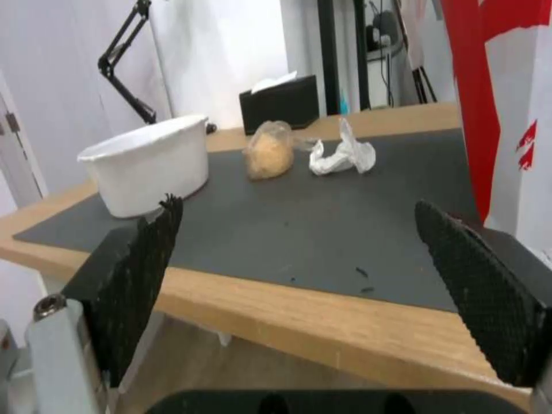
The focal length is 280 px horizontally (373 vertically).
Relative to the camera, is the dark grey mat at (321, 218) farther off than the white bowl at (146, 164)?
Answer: nope
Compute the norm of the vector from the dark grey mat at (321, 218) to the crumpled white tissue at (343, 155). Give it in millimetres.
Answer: around 123 millimetres
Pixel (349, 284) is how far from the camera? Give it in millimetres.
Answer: around 256 millimetres
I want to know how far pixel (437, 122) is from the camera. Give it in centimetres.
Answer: around 57.7 centimetres
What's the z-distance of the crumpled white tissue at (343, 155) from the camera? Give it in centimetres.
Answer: around 44.2 centimetres
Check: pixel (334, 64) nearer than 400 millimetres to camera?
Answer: nope
